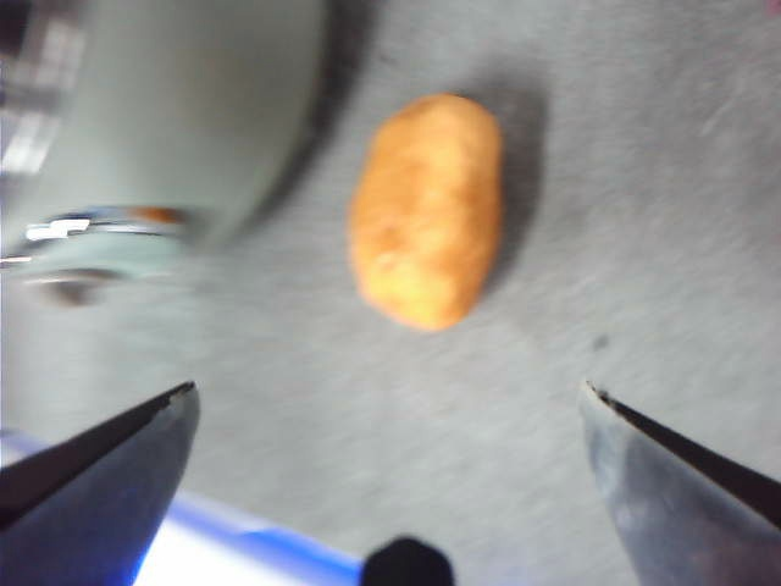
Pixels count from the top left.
<question>Would the gripper still be short of the potato seen at column 427, row 211 after advancing 0.2 metres in the direction it points?</question>
<answer>nope</answer>
<question>Determine if the potato seen at column 427, row 211 is positioned left of the end effector.</question>
<answer>nope</answer>
<question>How far up or down in the gripper frame must the TCP shift to be aligned with the potato seen at column 427, row 211?</question>
<answer>up by 0.025 metres</answer>
